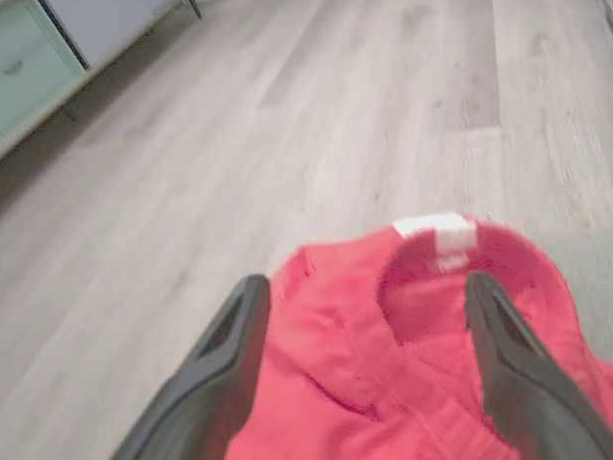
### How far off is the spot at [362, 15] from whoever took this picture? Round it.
188 cm.

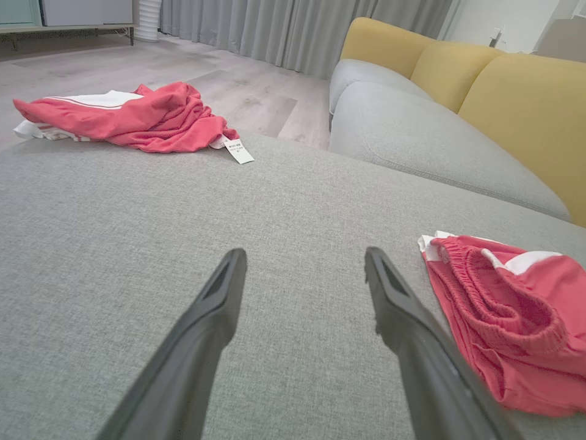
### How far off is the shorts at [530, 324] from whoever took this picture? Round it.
19 cm.

